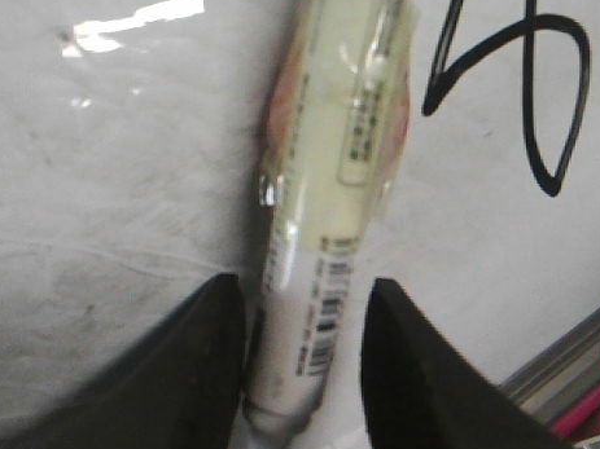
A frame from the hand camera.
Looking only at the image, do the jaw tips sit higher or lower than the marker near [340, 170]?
lower

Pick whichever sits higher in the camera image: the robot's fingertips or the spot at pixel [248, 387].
the robot's fingertips

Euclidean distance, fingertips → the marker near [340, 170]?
3.2 cm

